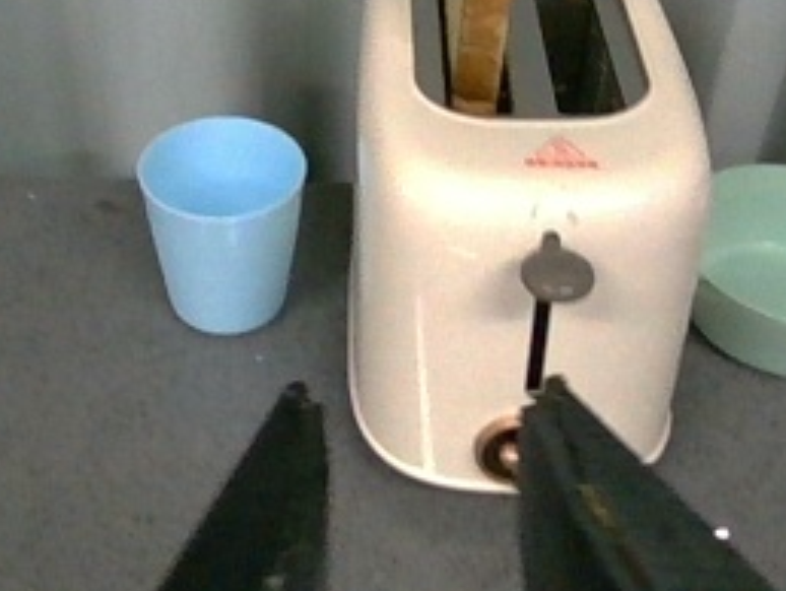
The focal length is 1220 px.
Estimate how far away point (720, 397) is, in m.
0.559
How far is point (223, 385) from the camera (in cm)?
56.8
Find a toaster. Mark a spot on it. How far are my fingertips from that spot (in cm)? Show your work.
Where the fingertips would meet: at (404, 423), depth ≈ 10.2 cm
Toaster: at (525, 239), depth ≈ 42.1 cm
Ahead = object depth − fingertip depth = 42.1 − 10.2 = 31.9 cm
Right of the fingertips ≈ 7.0 cm
Down from the fingertips ≈ 0.3 cm
Total distance = √(ahead² + right² + down²) = √(31.9² + 7.0² + 0.3²) = 32.7 cm
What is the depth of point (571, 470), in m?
0.086
